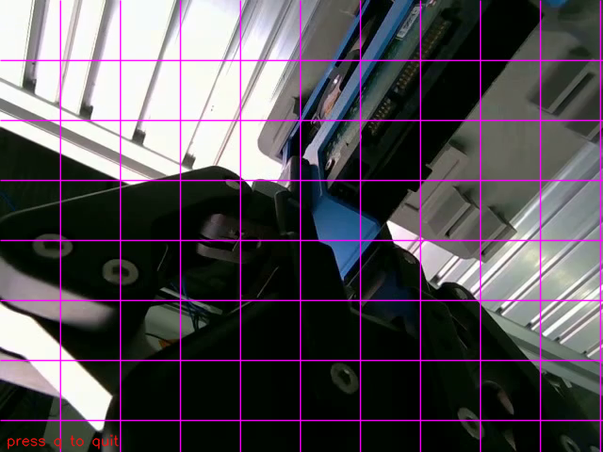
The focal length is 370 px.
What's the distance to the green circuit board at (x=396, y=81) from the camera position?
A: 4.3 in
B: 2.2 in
A
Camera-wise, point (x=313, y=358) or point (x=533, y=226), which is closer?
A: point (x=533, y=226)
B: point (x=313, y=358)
B
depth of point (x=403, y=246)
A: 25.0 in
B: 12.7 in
B
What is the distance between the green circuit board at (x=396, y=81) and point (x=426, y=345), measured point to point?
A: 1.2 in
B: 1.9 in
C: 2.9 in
C
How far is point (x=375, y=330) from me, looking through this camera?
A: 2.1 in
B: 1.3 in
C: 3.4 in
C
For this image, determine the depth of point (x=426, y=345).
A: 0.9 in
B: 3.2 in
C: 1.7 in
B
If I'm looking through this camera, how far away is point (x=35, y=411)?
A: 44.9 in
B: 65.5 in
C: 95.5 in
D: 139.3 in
B
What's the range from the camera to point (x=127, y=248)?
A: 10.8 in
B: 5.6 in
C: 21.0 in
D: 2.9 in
D
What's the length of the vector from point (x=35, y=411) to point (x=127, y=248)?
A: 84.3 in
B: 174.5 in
A
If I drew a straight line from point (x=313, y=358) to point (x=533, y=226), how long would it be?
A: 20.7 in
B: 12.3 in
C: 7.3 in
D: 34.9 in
B
